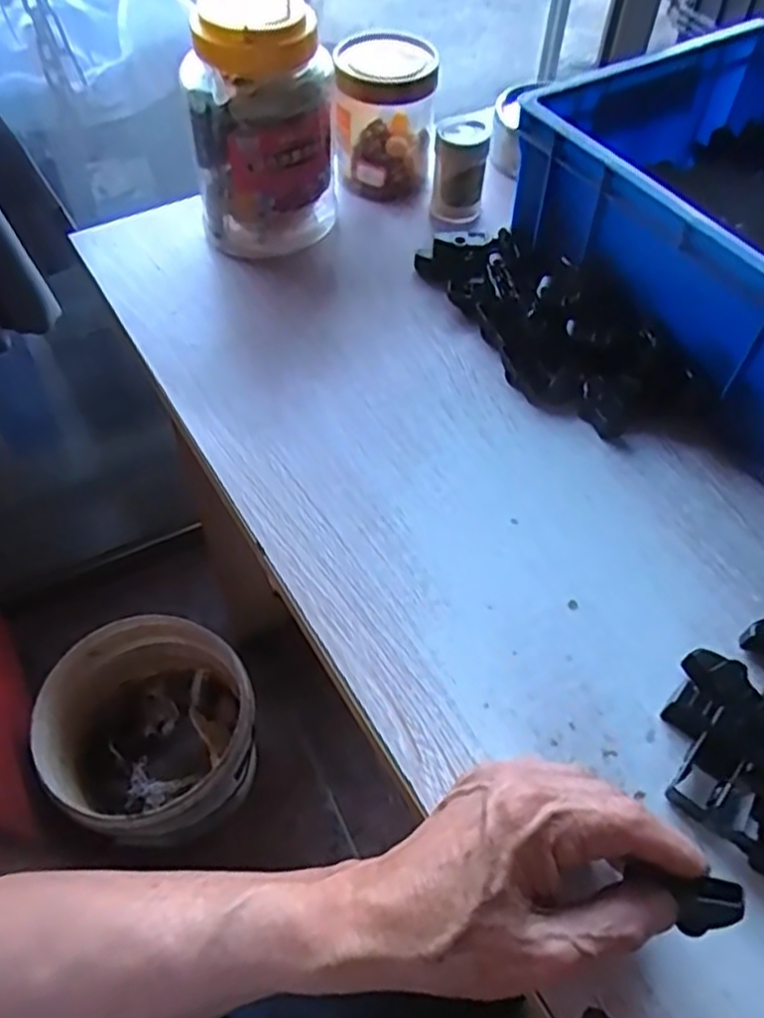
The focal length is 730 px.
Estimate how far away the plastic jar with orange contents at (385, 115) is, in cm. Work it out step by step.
Opposite edges: (385, 31), (385, 202)
Physical size ≈ 14.9 cm
Size in the image = 202 − 31 = 171 px
Depth = focal length × physical size / size in the image = 730 × 14.9 / 171 = 63.6 cm
